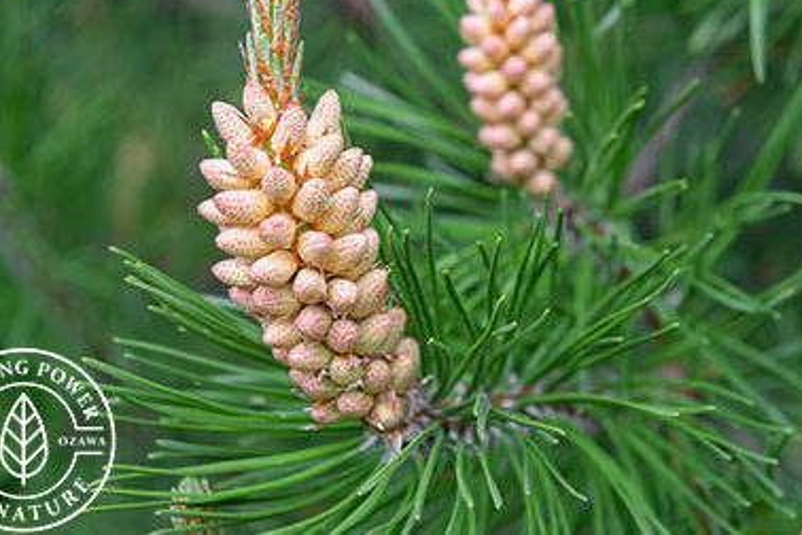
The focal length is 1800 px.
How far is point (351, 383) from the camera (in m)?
0.219
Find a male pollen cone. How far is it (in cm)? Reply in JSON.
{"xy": [310, 255], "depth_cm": 20.8}
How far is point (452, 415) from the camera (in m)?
0.234
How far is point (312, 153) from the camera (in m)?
0.208
